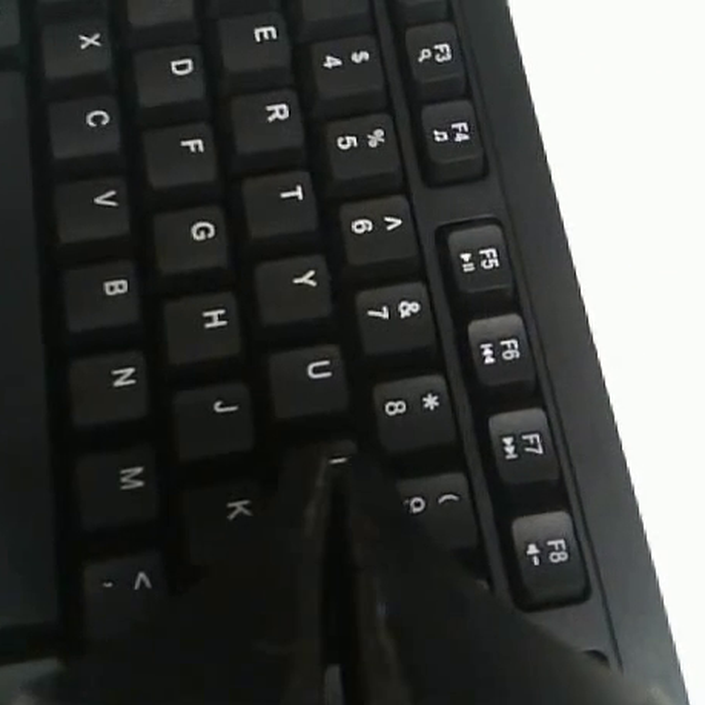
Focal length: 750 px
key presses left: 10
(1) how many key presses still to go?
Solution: 10 key presses
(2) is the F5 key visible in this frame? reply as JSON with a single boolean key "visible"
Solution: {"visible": true}
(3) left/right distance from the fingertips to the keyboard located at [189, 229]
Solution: 2.9 cm to the left
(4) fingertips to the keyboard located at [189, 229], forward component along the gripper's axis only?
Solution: 5.3 cm
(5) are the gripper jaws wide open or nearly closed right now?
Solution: nearly closed
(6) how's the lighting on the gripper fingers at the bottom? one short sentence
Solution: They're very dark and underexposed, with little detail showing.
